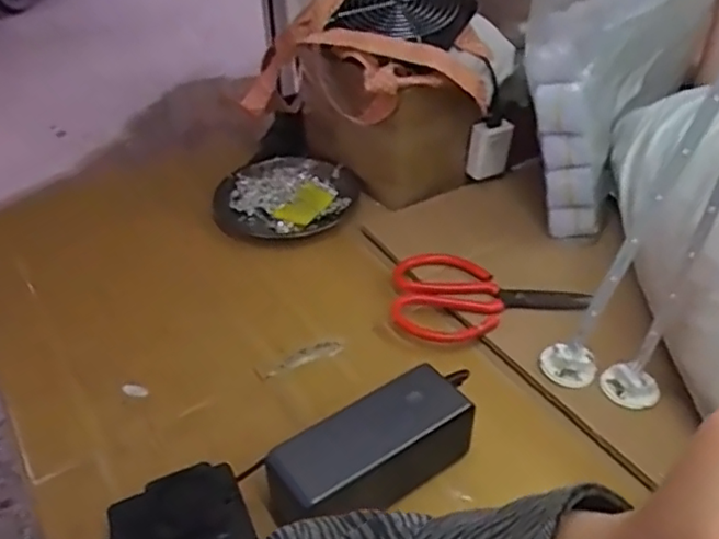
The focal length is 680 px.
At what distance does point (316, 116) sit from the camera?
30.16 inches

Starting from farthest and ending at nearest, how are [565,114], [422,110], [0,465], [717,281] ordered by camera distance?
[0,465]
[422,110]
[565,114]
[717,281]

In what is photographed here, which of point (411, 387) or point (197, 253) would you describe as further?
point (197, 253)

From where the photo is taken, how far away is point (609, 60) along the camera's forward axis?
1.880ft

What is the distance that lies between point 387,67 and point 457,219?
0.178 m

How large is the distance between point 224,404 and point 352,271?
22.5 cm

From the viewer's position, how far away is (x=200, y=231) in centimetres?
68.7

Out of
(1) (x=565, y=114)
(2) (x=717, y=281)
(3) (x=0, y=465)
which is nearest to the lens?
(2) (x=717, y=281)

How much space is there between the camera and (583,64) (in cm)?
57.2

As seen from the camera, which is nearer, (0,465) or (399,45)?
(399,45)

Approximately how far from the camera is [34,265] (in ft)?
2.071

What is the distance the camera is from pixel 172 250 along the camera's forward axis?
0.699m

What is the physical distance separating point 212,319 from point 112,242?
12.8 cm

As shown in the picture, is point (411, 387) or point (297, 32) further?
point (297, 32)

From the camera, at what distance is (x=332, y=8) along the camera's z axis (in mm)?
650

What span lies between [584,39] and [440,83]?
12.8 centimetres

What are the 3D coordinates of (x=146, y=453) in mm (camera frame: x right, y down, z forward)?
(-151, 130, 477)

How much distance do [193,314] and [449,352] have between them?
279 mm

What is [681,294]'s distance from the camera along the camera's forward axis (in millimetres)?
441

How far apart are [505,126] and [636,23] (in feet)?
0.553

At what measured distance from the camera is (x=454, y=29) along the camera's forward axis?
65.8 centimetres

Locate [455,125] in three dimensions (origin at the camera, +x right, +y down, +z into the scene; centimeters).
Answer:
(9.4, -14.2, 67.7)

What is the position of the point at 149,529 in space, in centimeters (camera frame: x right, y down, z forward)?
(-11.5, 14.3, 37.1)
